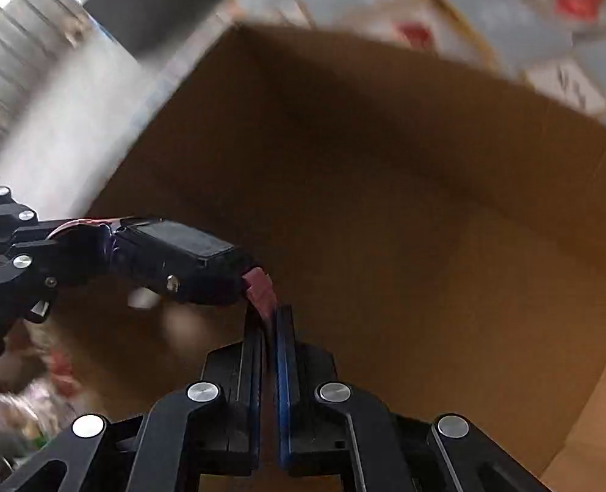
(1) Is the spot at (320, 69) nearer to the point the photo was taken from than the spot at (219, 276)?
Solution: no
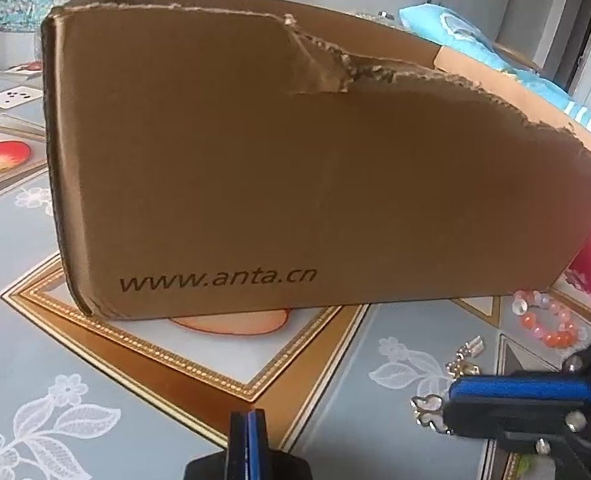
(2) Is the spot at (58, 403) nearer to the point the photo was taken from than the spot at (146, 45)?
Solution: no
